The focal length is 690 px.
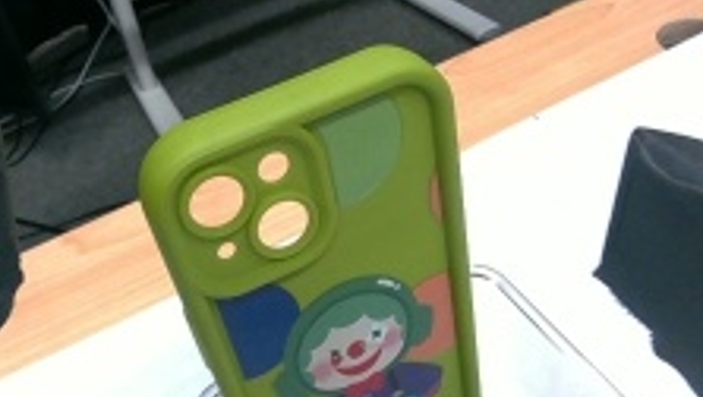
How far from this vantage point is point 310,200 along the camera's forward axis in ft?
0.525

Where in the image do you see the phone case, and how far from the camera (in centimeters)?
[319,281], 17.5 centimeters

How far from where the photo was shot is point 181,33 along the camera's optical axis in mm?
1910

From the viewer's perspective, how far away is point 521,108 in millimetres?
426

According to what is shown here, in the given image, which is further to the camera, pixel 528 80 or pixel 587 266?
pixel 528 80

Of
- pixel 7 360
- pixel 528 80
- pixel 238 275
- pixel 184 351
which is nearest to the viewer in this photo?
pixel 238 275

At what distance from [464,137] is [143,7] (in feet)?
5.931

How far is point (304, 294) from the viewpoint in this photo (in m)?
0.175

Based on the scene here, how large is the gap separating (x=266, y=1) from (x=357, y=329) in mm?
1917

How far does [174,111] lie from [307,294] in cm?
152.8

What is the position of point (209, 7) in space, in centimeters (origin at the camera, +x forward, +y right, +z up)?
(199.6, -42.6, 57.0)

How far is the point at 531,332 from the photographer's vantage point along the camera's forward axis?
286 mm

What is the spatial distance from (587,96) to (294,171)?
0.284 metres

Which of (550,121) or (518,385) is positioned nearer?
(518,385)

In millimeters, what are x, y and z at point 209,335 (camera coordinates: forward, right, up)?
(166, -35, -34)

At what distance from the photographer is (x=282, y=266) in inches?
6.46

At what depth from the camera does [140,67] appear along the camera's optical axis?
164.9 cm

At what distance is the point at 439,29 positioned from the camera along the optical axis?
69.01 inches
